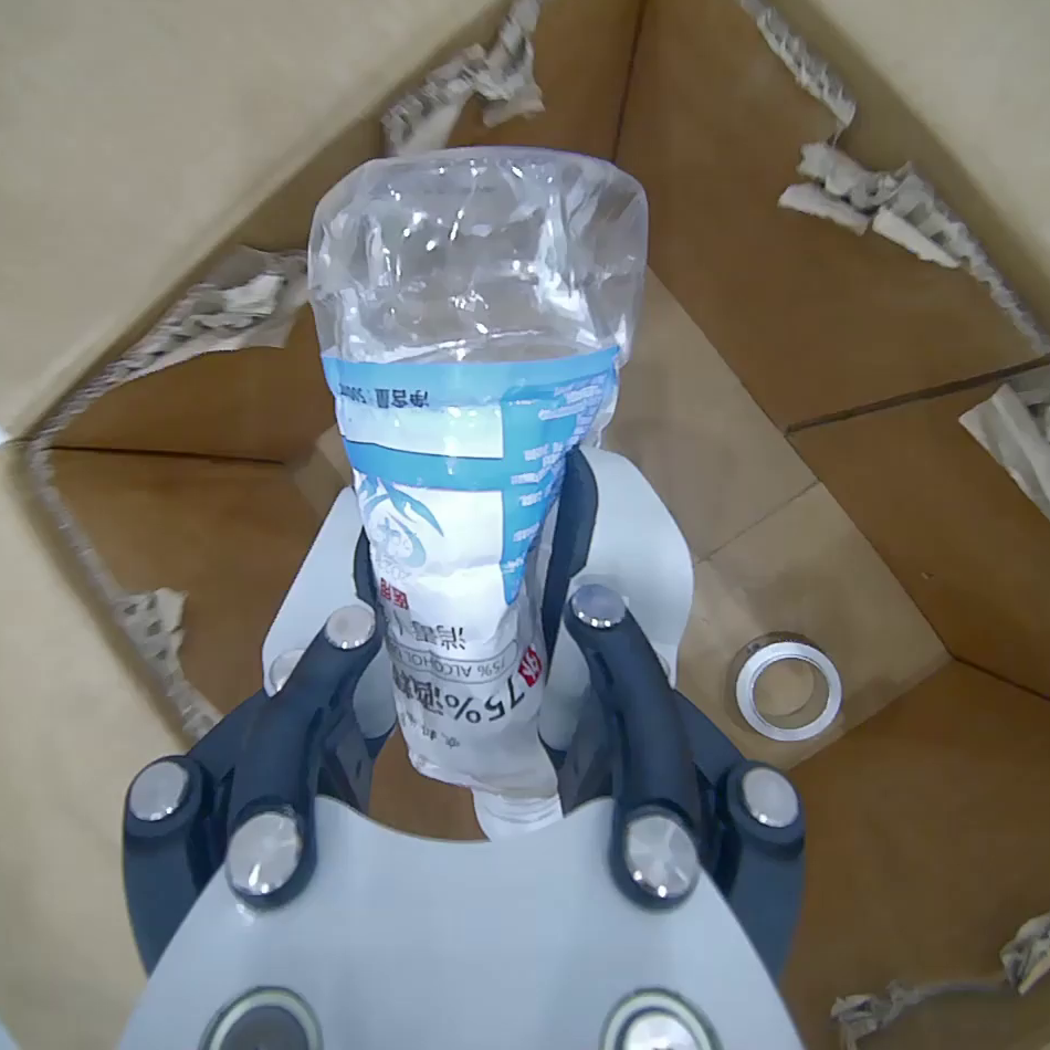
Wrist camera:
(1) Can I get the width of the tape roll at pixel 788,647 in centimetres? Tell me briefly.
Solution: That'd be about 5.3 cm.
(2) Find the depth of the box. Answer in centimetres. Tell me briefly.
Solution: It's 13.5 cm away.
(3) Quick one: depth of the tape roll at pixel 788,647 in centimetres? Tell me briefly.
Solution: The depth is 26.4 cm.
